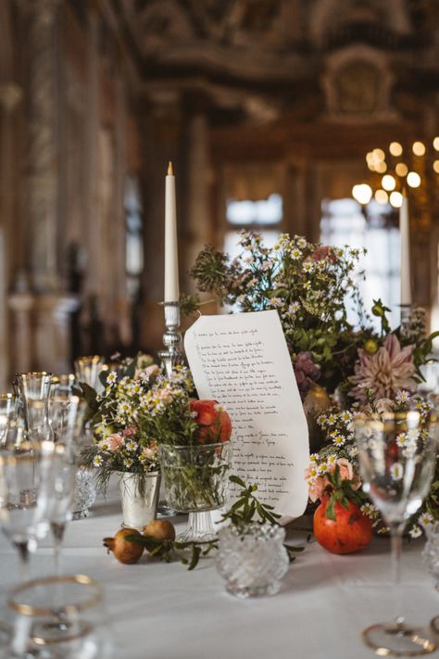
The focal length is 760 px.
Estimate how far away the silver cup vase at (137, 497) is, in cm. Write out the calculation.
Edges: (139, 473), (139, 530)
Real span ≈ 12.0 cm
Span in pixels = 530 − 473 = 57 px
Depth = focal length × real span / span in pixels = 760 × 12.0 / 57 = 160.0 cm
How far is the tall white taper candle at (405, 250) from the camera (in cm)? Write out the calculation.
Edges: (404, 194), (405, 306)
Real span ≈ 30.4 cm
Span in pixels = √((405 − 404)² + (306 − 194)²) = 112 px
Depth = focal length × real span / span in pixels = 760 × 30.4 / 112 = 206.3 cm
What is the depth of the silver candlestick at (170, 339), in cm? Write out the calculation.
Edges: (165, 302), (170, 376)
Real span ≈ 16.8 cm
Span in pixels = √((170 − 165)² + (376 − 302)²) = 74 px
Depth = focal length × real span / span in pixels = 760 × 16.8 / 74 = 172.5 cm
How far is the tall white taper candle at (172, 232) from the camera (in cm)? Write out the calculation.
Edges: (172, 164), (171, 303)
Real span ≈ 30.9 cm
Span in pixels = √((172 − 171)² + (303 − 164)²) = 139 px
Depth = focal length × real span / span in pixels = 760 × 30.9 / 139 = 168.9 cm
